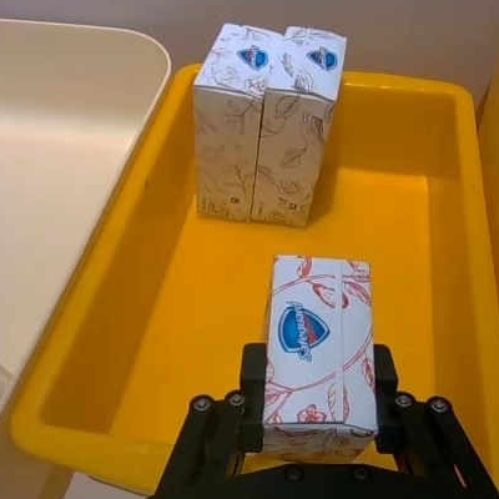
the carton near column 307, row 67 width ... 0.034 m
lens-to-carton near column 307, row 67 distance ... 0.246 m
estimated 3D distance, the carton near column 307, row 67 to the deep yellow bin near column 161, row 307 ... 0.152 m
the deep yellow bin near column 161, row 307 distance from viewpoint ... 0.281 m
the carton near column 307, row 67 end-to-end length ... 0.112 m
